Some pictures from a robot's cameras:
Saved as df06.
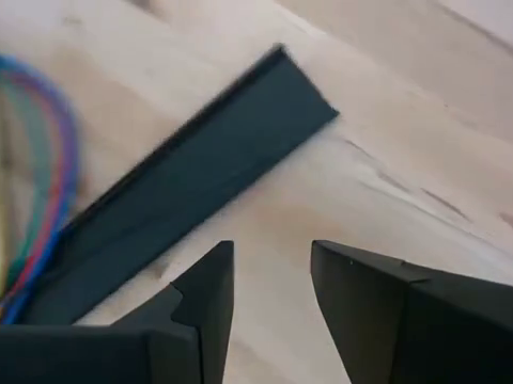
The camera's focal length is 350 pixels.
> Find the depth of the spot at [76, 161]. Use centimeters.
21.5 cm.
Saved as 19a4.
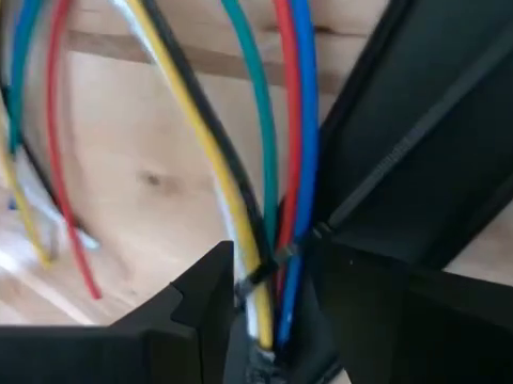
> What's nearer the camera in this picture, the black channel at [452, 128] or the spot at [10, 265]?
The black channel at [452, 128].
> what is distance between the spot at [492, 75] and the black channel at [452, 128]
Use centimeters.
1.5 cm.
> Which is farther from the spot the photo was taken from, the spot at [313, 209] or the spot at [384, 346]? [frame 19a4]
The spot at [313, 209].
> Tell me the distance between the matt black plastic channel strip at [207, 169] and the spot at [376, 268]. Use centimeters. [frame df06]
14.6 cm.
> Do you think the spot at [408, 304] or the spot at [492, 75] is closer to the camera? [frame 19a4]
The spot at [408, 304].
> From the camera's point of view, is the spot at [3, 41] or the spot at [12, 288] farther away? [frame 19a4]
The spot at [12, 288].
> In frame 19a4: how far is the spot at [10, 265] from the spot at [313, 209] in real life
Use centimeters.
26.8 cm.
